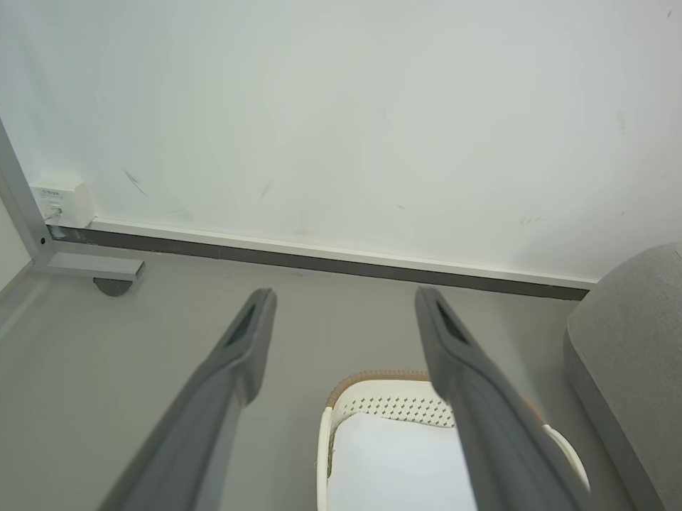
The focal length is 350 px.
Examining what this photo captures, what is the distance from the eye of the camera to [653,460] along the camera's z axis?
0.45 m

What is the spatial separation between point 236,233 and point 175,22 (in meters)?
0.40

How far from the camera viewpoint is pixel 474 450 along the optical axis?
0.219 ft

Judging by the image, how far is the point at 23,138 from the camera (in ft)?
2.12

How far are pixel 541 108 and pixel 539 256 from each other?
0.35 meters

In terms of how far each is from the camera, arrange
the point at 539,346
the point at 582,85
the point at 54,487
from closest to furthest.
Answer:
the point at 54,487 → the point at 582,85 → the point at 539,346

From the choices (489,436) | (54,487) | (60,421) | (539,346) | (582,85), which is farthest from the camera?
(539,346)

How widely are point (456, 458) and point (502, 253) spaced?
495 mm

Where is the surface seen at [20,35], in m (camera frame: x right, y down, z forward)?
(-0.525, -0.363, 0.545)

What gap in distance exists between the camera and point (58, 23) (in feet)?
1.76

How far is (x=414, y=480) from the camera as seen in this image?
1.485 ft

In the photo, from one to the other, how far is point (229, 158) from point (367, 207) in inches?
11.60

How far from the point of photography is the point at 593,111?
623mm

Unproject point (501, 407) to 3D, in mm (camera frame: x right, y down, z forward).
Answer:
(32, 30, 66)

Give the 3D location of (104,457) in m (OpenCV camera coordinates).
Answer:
(-0.332, 0.284, 0.459)

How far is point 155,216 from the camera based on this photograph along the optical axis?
756 millimetres

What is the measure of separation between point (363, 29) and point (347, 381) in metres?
0.53

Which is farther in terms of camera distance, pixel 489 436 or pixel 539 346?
pixel 539 346

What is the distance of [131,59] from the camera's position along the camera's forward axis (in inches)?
22.55

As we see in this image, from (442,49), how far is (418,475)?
649mm

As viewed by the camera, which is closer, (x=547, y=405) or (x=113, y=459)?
(x=113, y=459)

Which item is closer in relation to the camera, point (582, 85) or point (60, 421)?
point (60, 421)

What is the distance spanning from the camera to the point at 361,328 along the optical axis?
726 mm
